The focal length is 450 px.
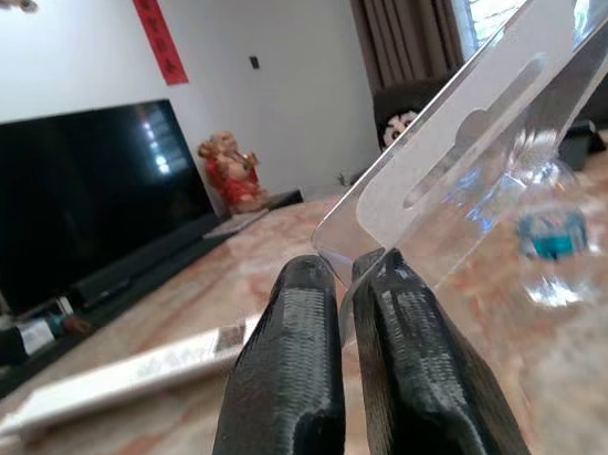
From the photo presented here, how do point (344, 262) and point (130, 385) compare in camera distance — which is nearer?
point (344, 262)

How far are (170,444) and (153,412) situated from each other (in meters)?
0.06

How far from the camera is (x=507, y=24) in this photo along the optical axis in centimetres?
10.0

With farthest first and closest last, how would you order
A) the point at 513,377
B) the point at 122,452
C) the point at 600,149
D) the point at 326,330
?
the point at 600,149
the point at 122,452
the point at 513,377
the point at 326,330

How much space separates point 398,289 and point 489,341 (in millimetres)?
302

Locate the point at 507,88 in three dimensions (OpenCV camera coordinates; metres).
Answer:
(0.046, -0.031, 0.102)

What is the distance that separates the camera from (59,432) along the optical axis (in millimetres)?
424

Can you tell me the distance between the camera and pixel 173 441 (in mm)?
353

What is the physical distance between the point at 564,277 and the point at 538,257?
25 millimetres

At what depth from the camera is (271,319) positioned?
0.232 ft

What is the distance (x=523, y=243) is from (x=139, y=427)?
1.167 feet

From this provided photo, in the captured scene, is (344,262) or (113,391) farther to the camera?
(113,391)

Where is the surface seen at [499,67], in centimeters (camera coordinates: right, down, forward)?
(4.3, -3.6, 10.0)

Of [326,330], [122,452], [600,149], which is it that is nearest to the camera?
[326,330]

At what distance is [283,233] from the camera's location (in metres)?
0.88

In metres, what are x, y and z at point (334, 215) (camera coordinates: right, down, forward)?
(0.007, -0.003, 0.106)

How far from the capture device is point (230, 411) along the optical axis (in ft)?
0.20

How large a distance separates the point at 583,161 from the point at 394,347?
0.71 m

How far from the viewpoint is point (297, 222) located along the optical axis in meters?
0.93

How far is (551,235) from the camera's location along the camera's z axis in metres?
0.33

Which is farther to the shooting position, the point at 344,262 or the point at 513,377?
the point at 513,377

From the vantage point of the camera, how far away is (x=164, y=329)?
1.977ft

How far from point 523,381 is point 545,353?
33 mm
